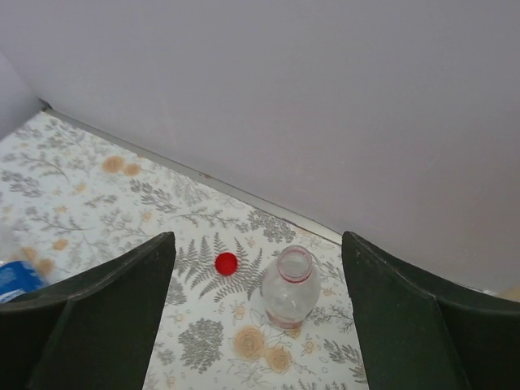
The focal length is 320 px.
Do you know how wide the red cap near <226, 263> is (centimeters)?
~3.2 cm.
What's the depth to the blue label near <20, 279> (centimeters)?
~39.3 cm.
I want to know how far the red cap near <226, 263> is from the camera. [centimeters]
~44.9 cm.
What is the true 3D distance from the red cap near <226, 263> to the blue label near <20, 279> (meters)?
~0.257 m.
